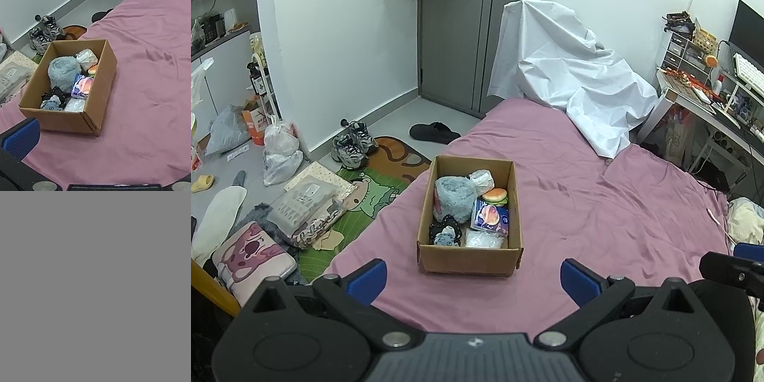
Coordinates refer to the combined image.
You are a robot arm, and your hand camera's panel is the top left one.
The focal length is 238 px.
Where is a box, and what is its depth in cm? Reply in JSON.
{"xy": [61, 121], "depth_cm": 43.9}
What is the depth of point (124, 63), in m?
0.593
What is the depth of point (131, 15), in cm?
73.3
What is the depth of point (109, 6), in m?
1.694
